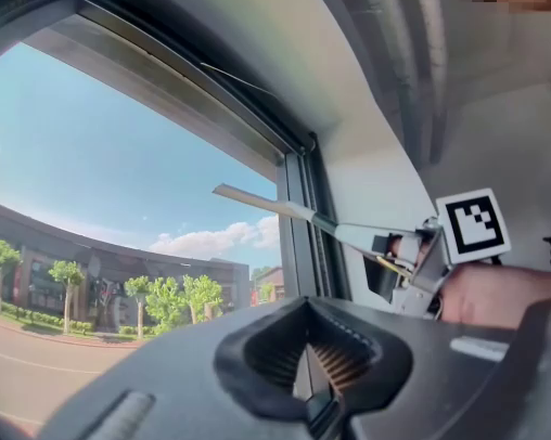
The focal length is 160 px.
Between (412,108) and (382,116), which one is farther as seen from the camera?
(412,108)

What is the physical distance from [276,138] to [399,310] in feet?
1.700

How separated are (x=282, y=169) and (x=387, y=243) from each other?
0.455 metres

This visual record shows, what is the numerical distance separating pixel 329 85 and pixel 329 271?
0.537 m

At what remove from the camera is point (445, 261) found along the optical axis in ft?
0.311

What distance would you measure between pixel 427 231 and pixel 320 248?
0.928 ft

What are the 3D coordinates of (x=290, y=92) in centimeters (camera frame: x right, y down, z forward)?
(3.4, -39.2, 42.7)

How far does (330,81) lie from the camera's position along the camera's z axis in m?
0.384

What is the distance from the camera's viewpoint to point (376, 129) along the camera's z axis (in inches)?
15.74

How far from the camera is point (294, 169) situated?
19.87 inches

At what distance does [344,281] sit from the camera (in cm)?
36.6

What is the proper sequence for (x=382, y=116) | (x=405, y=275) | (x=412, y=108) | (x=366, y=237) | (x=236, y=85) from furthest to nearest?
(x=412, y=108)
(x=382, y=116)
(x=236, y=85)
(x=366, y=237)
(x=405, y=275)

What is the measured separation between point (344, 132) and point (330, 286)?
0.483m

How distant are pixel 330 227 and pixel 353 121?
0.460 meters

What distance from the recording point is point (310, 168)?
481 millimetres

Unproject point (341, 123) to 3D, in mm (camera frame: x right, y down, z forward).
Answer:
(224, -347, 498)

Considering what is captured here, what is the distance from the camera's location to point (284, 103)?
0.461m

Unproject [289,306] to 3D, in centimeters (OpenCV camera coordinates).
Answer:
(0.7, 5.2, 9.1)

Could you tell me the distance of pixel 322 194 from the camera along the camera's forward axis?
462 millimetres

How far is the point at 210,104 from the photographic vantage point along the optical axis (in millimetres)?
384

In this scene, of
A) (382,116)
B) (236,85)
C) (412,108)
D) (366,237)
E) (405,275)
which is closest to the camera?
(405,275)

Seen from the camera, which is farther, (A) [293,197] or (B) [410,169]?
(A) [293,197]

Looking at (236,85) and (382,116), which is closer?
(236,85)
